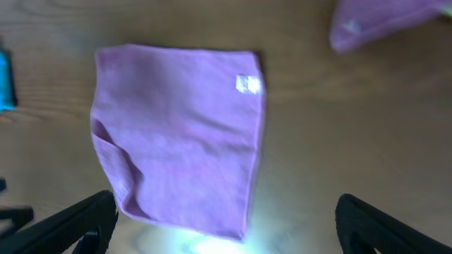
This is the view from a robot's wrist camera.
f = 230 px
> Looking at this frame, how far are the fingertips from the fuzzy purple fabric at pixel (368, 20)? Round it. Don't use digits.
Thirty-three centimetres.
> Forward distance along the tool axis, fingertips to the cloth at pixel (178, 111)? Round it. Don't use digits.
Twenty-eight centimetres.
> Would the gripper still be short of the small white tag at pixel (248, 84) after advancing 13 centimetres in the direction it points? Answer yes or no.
Yes.
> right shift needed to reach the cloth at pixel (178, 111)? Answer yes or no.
No.
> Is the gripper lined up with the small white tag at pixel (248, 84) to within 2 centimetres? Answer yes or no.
No.
